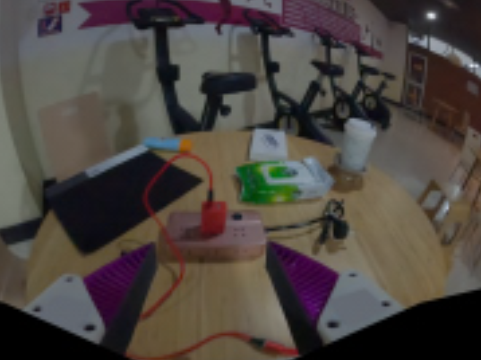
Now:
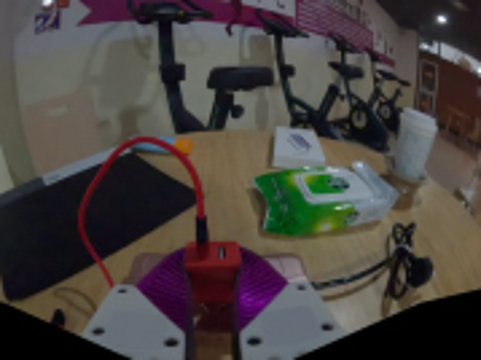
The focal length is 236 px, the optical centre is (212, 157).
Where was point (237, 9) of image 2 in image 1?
[227, 9]
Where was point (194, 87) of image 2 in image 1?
[187, 84]
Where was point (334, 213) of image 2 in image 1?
[285, 190]
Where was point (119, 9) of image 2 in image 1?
[117, 13]
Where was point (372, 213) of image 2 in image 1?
[312, 192]
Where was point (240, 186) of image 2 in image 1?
[226, 173]
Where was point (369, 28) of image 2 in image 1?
[356, 22]
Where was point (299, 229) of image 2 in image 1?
[262, 200]
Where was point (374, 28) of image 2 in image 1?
[362, 22]
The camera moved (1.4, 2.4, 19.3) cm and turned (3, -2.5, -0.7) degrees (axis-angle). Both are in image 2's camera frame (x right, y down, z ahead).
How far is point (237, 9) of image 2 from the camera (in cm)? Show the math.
In image 1: (227, 9)
Lens distortion: too large to triangulate
Depth ≈ 182.4 cm
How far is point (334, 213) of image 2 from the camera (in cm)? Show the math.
In image 1: (285, 190)
Lens distortion: too large to triangulate
Depth ≈ 26.4 cm
